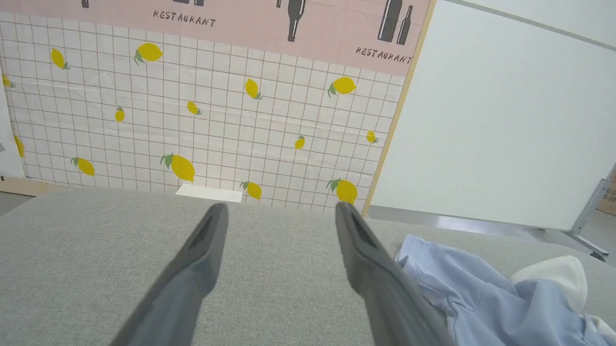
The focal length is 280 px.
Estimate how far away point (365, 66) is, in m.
0.841
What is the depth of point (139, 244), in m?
0.335
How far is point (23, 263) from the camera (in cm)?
28.6
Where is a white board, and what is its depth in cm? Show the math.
Position in the image: (512, 133)
Edge pixels: (484, 219), (544, 29)
Span in the image = √((544 − 484)² + (219 − 29)²) = 199 px
Actual span ≈ 79.7 cm
Distance = focal length × actual span / span in the image = 280 × 79.7 / 199 = 112.1 cm
